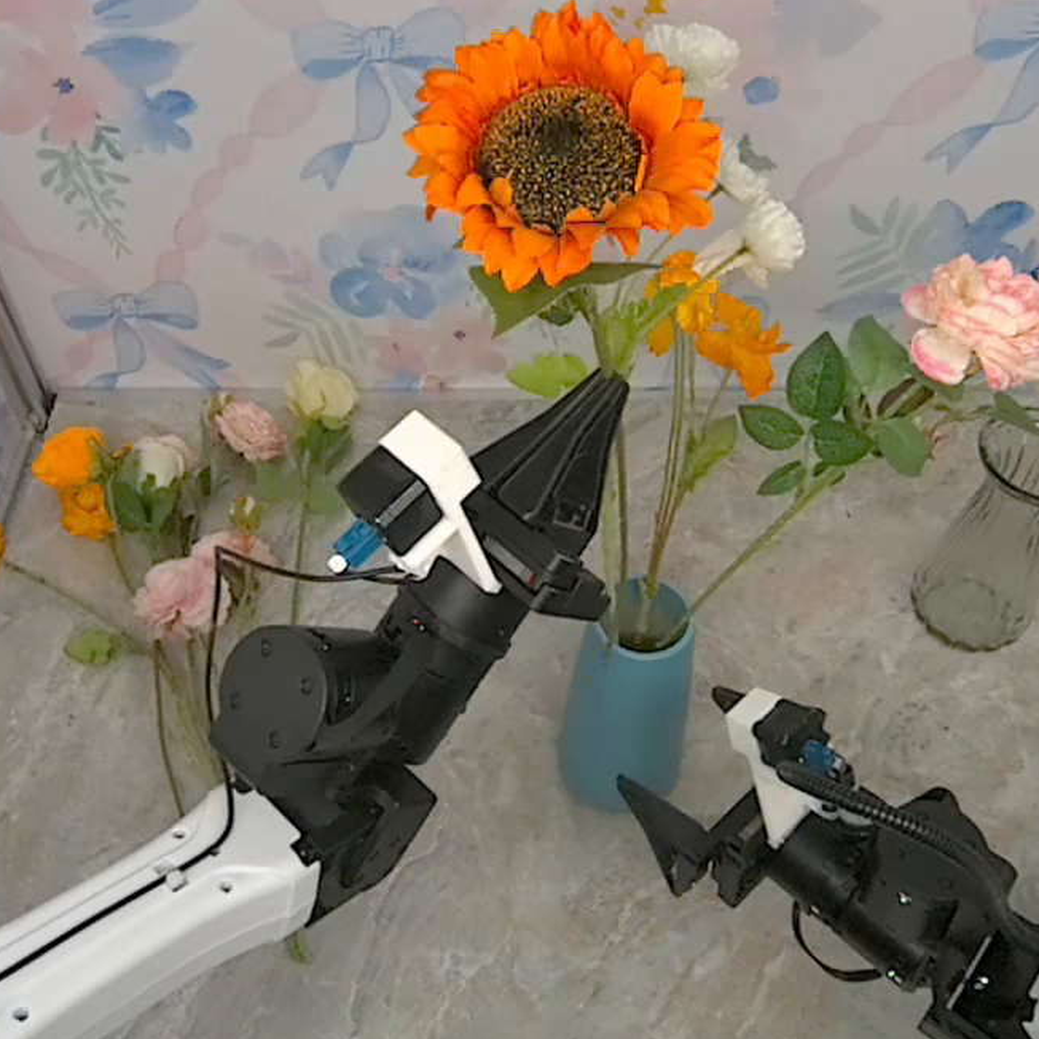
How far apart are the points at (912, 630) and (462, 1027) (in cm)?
51.5
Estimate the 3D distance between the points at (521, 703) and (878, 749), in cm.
30.0
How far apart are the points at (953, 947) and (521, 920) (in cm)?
35.5
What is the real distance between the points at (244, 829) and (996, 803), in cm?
66.0
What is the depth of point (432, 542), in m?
0.482
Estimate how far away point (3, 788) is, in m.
0.962
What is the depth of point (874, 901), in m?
0.654
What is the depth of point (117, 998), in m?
0.468
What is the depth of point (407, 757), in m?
0.565
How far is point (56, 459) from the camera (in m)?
1.118
